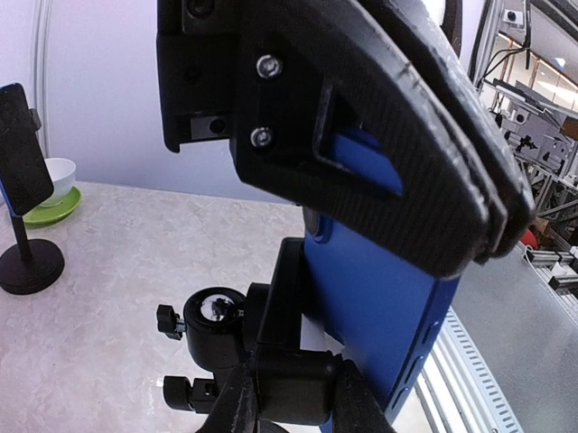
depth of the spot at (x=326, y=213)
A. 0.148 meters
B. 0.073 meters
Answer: B.
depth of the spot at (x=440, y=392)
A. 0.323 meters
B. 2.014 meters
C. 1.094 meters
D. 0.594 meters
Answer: A.
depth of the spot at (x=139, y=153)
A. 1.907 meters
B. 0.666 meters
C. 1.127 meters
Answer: B.
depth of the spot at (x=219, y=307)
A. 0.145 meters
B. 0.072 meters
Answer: A.
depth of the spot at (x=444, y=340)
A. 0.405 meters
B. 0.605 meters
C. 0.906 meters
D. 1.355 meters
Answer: A.
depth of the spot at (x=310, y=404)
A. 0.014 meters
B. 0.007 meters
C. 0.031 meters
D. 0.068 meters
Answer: D.
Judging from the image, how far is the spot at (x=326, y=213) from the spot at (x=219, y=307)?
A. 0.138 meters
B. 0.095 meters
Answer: B.
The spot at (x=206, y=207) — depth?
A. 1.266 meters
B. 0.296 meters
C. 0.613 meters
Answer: C.
